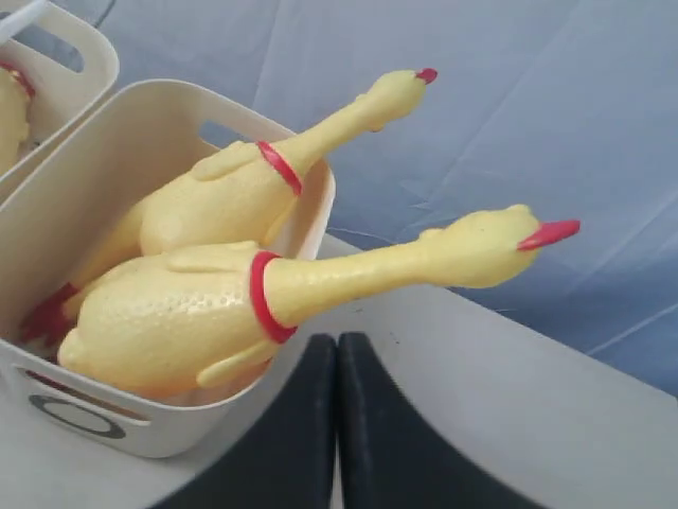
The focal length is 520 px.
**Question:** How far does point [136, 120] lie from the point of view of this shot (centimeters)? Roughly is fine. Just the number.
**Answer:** 42

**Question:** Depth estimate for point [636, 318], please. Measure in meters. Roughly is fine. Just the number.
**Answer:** 0.69

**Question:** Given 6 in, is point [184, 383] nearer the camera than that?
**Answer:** no

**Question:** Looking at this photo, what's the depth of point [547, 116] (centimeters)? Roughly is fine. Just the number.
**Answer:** 53

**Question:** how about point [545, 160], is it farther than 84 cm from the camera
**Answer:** no

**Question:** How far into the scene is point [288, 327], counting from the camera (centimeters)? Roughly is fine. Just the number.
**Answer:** 29

